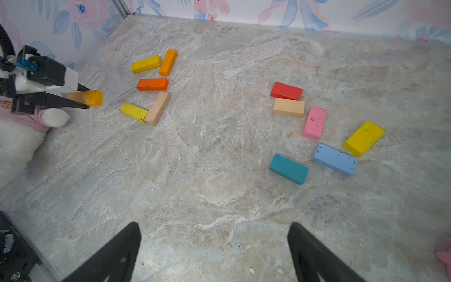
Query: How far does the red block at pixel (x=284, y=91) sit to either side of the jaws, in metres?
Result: Right 0.149 m.
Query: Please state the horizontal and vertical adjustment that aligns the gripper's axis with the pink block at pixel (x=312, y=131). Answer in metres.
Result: Right 0.184 m / down 0.033 m.
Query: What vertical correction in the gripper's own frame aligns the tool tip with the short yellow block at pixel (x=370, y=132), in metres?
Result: Down 0.025 m.
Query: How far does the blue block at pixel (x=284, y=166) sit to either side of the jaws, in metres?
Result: Right 0.123 m.
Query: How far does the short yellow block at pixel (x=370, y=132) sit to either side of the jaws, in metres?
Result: Right 0.274 m.
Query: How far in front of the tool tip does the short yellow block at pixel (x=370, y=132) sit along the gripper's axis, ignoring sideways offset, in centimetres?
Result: 19.7 cm.
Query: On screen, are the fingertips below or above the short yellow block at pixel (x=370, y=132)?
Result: Below.
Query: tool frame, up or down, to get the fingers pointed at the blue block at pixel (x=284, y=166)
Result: Down.
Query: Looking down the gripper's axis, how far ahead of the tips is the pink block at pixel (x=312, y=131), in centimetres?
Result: 21.8 cm.
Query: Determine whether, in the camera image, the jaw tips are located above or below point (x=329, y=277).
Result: Above.
